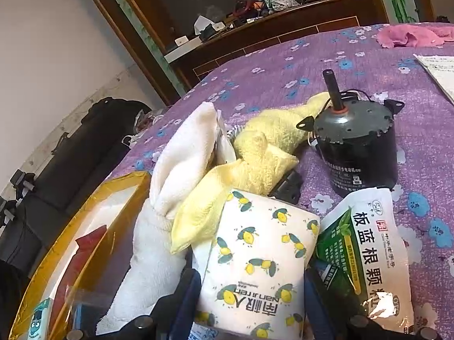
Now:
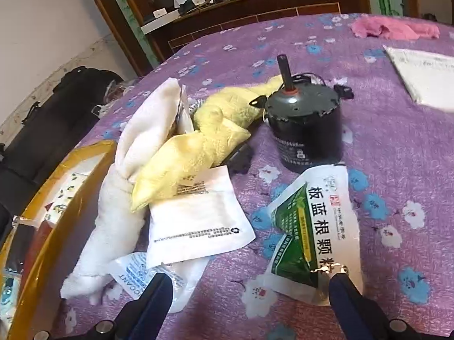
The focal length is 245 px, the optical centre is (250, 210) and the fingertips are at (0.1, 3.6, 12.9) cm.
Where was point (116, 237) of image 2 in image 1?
[155, 280]
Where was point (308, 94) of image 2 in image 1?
[358, 112]
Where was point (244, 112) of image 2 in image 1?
[289, 136]
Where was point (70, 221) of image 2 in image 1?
[103, 257]
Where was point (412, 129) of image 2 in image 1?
out of view
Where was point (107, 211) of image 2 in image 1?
[143, 251]
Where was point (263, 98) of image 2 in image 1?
[310, 120]
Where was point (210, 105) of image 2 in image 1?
[252, 130]
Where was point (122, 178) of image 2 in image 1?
[158, 214]
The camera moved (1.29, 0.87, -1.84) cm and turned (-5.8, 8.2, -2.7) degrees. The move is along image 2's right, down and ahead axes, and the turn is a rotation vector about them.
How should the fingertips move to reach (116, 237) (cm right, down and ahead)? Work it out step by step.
In image 1: (155, 280)
Lens distortion: too large to triangulate
Estimated depth ~ 16.4 cm
Right of the camera ~ -10.2 cm
Down from the camera ~ 2.1 cm
Offset = (right, down, depth) - fingertips = (-10.2, 2.1, 16.4) - (0.1, 3.6, 12.9) = (-10.3, -1.5, 3.5) cm
Between the fingers? no
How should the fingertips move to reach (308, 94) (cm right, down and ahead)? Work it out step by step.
In image 1: (358, 112)
Lens distortion: too large to triangulate
Estimated depth ~ 16.8 cm
Right of the camera ~ 4.4 cm
Down from the camera ~ -8.9 cm
Offset = (right, down, depth) - fingertips = (4.4, -8.9, 16.8) - (0.1, 3.6, 12.9) = (4.3, -12.5, 3.9) cm
Between the fingers? no
